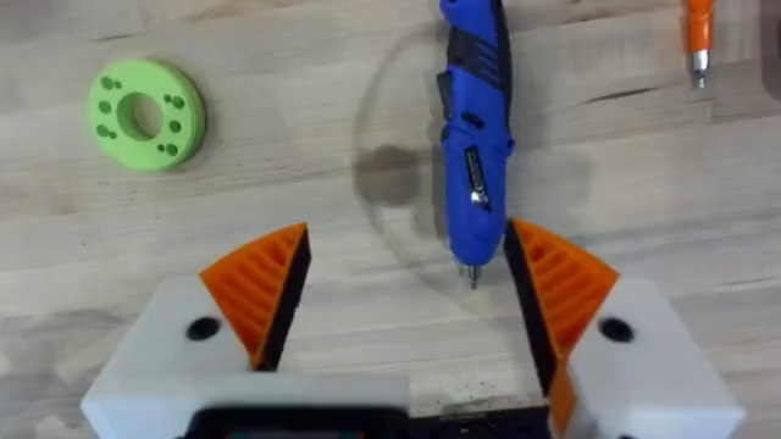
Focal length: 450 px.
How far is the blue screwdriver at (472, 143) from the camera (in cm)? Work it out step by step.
True size ≈ 5.4 cm
Edge pixels: (442, 144), (512, 143)
Apparent size = sqrt((512 - 442)^2 + (144 - 143)^2) = 70 px
Depth = focal length * true size / apparent size = 450 * 5.4 / 70 = 34.7 cm
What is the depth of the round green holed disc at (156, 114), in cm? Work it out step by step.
True size ≈ 8.9 cm
Edge pixels: (89, 114), (203, 114)
Apparent size = 203 - 89 = 114 px
Depth = focal length * true size / apparent size = 450 * 8.9 / 114 = 35.1 cm
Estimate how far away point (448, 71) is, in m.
0.325
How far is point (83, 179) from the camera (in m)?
0.390
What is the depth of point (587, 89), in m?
0.351
